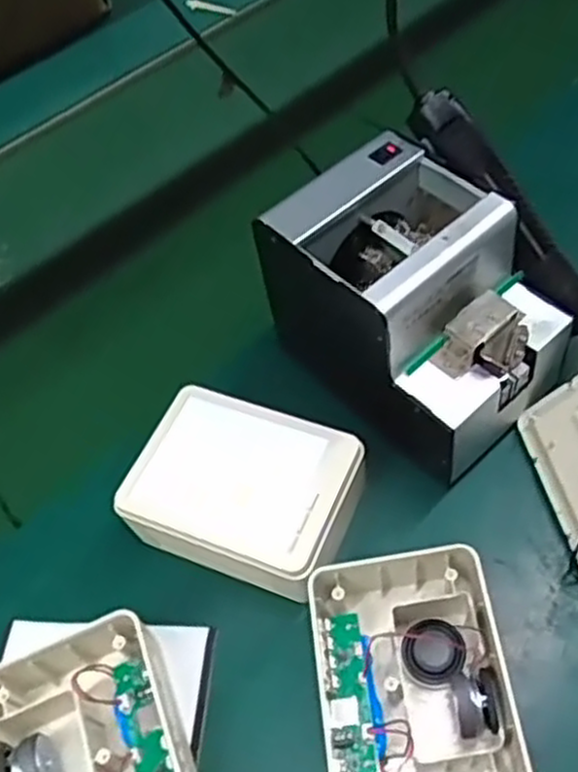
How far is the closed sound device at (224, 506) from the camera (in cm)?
51.0
